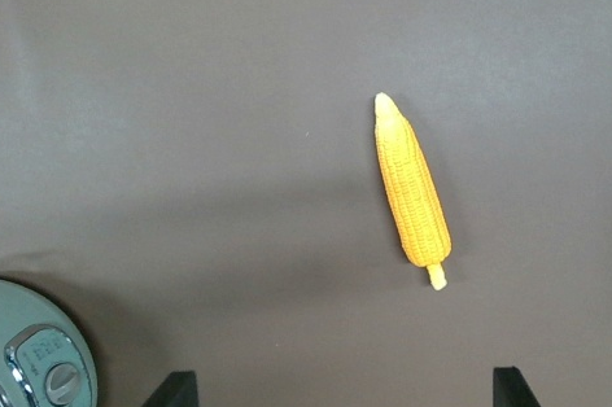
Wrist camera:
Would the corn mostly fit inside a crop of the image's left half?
no
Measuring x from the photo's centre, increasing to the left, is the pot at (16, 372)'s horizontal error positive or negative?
positive
